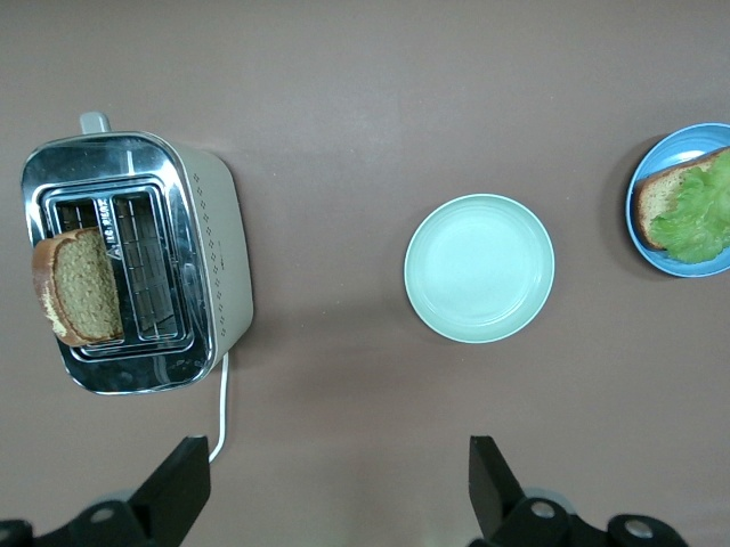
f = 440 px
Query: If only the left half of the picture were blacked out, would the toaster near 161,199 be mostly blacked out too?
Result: yes
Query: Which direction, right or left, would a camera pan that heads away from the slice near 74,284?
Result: right
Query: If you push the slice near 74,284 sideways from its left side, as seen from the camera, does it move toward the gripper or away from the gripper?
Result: toward the gripper
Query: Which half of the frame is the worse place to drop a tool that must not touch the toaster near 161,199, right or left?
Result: left
